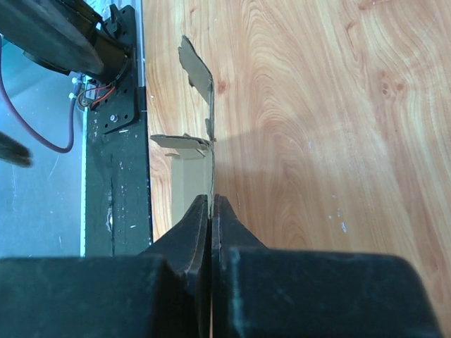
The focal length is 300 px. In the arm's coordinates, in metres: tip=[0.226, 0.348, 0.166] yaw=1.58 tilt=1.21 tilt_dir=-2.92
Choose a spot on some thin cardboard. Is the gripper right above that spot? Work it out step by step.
Thin cardboard: pixel (193, 161)
Going straight down, the gripper lands at: (287, 225)
Gap right in the image ~ -0.103 m
Gap up in the image ~ 0.076 m
Image right, in the arm's axes = (cos(yaw), sin(yaw)) = (cos(1.58), sin(1.58)) = (-0.009, 1.000)
Image up, in the arm's axes = (-sin(yaw), cos(yaw)) = (-1.000, -0.009)
Move = gap right * image right + gap up * image up = -0.103 * (-0.009, 1.000) + 0.076 * (-1.000, -0.009) = (-0.075, -0.104) m
Goal = tip + move = (0.226, 0.348) + (-0.075, -0.104) = (0.151, 0.244) m
Length of the move = sqrt((-0.075)**2 + (-0.104)**2) = 0.128 m
Lined up (within 0.02 m)? 0.128 >= 0.02, so no
